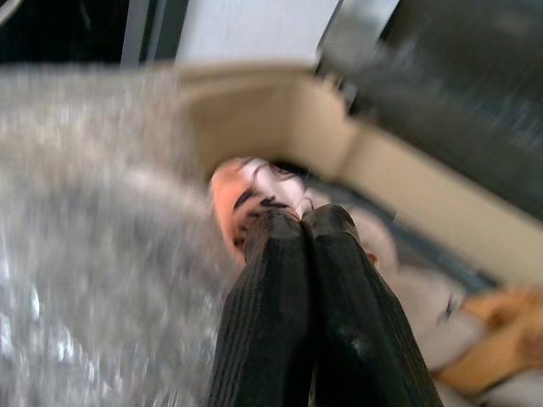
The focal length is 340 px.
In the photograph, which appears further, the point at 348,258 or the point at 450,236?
the point at 450,236

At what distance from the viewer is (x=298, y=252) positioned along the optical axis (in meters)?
0.07

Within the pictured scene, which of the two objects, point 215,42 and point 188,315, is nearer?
point 188,315

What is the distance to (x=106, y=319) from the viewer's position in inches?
3.23

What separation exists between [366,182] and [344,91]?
3.91 inches

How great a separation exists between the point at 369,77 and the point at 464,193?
0.15 m

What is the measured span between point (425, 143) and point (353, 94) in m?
0.09

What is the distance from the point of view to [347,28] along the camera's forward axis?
34.1cm

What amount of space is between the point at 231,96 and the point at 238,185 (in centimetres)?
17.2

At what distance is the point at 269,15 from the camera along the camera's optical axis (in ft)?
1.86

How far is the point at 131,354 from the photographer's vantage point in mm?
81

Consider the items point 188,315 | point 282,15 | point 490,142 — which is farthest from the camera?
point 282,15

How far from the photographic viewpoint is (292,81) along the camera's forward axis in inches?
13.63

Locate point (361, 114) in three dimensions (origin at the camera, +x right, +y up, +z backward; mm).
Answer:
(93, 88, -354)

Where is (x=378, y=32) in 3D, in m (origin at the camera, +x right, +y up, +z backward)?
(0.104, 0.161, -0.331)

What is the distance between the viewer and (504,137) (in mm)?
305

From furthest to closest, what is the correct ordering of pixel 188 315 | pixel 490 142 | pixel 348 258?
pixel 490 142 > pixel 188 315 > pixel 348 258

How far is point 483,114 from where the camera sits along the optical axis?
0.31 meters

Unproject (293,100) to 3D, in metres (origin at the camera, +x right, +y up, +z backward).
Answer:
(0.022, 0.100, -0.350)

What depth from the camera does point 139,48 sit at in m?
0.66

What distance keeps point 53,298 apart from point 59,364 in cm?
1.5

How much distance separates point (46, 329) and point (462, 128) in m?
0.34

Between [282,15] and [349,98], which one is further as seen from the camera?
[282,15]
